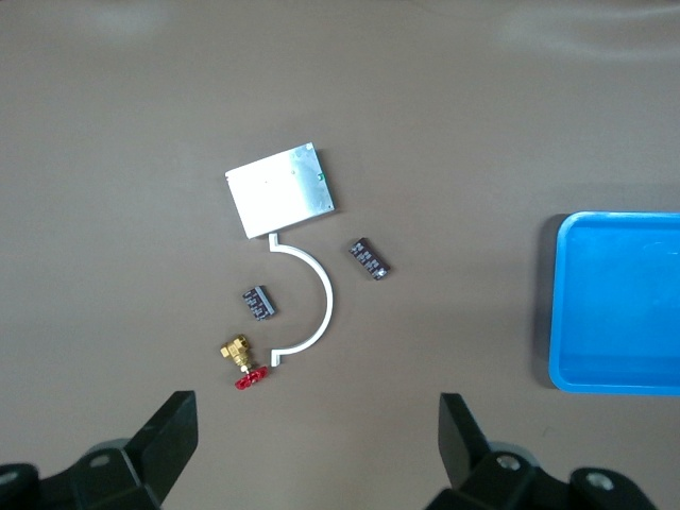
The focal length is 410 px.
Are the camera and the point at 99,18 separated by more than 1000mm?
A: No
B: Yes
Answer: A: No
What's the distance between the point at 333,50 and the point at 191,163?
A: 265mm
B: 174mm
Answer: A: 265mm
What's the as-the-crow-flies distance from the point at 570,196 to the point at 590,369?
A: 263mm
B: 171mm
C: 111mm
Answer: A: 263mm
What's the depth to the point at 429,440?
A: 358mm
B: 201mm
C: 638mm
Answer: C: 638mm
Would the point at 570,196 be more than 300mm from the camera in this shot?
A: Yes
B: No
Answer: A: Yes
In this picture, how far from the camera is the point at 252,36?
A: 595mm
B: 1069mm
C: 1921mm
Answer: A: 595mm
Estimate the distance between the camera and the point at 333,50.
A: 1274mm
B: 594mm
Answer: B: 594mm
